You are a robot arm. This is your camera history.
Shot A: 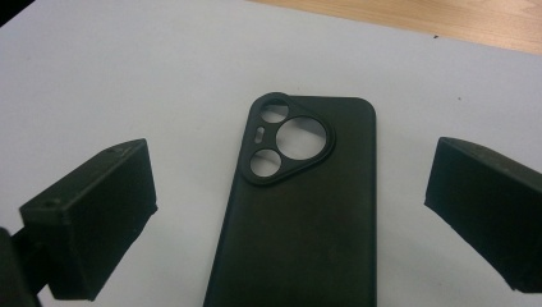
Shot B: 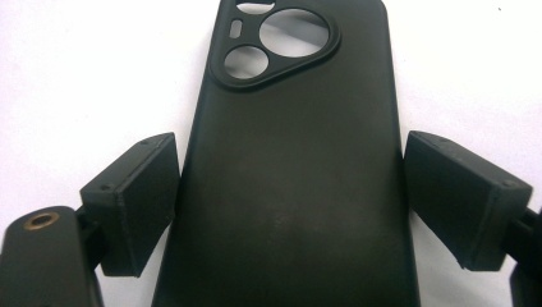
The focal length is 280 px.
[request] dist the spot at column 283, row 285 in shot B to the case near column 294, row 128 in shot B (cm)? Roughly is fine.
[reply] 5 cm
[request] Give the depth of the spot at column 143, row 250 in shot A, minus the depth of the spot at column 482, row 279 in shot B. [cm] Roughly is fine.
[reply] 7 cm
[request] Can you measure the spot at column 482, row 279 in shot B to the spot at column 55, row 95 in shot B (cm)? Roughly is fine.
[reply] 18 cm
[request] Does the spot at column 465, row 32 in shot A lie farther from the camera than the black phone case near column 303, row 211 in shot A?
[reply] yes
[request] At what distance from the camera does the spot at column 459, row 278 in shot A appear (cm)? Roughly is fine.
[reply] 13 cm
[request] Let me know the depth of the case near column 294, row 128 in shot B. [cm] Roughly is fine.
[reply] 9 cm
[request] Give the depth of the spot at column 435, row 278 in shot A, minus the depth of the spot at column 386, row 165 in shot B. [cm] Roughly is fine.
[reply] 4 cm
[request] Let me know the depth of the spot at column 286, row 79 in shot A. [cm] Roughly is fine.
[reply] 20 cm
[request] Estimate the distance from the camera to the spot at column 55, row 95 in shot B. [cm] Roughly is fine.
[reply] 13 cm
